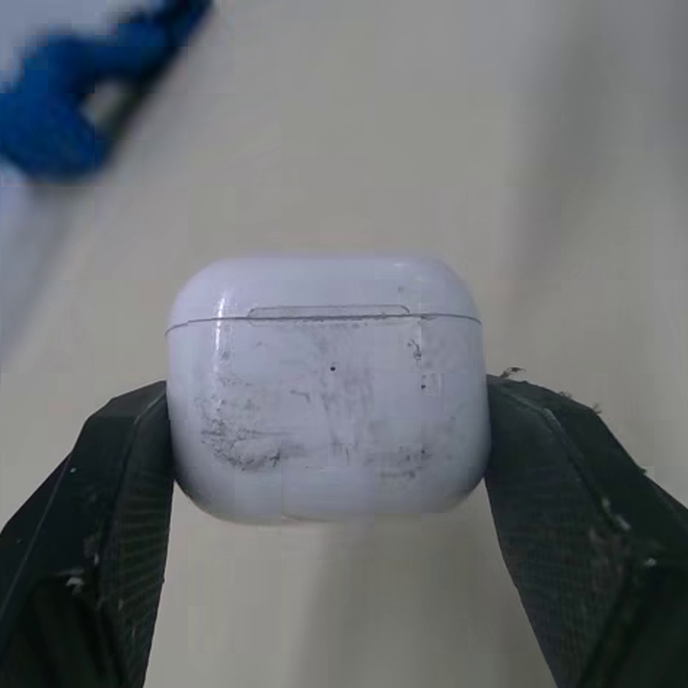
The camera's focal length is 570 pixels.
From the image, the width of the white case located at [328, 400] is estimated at 4.8 centimeters.
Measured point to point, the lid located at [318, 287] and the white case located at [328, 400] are 1.7 centimeters apart.
